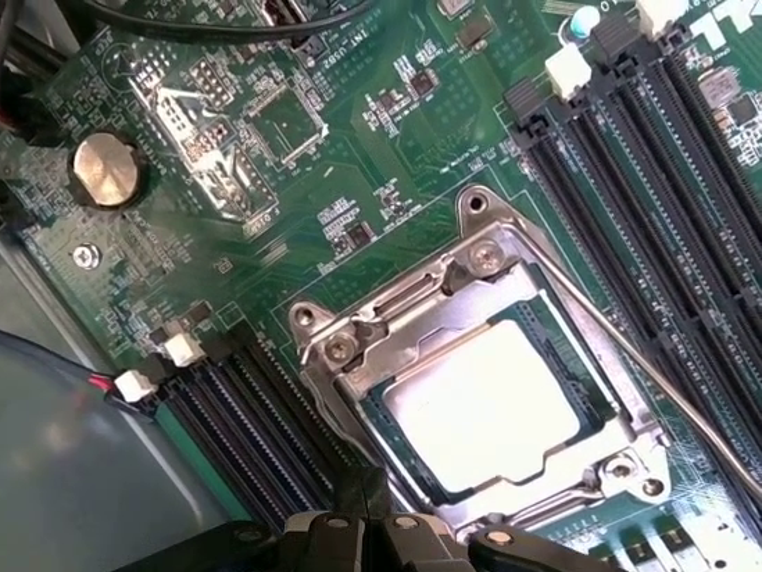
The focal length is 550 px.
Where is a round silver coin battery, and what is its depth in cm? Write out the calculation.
Pixel: (106, 170)
Edges: (86, 137), (130, 199)
Apparent span = √((130 - 86)² + (199 - 137)²) = 76 px
True span ≈ 2.1 cm
Distance = focal length · true span / apparent span = 550 · 2.1 / 76 = 15.2 cm
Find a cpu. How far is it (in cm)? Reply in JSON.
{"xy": [485, 406], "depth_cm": 15.0}
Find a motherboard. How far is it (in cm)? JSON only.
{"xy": [332, 182], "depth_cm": 14.9}
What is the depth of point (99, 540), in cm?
14.2
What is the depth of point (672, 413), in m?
0.148
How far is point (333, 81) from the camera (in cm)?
14.2
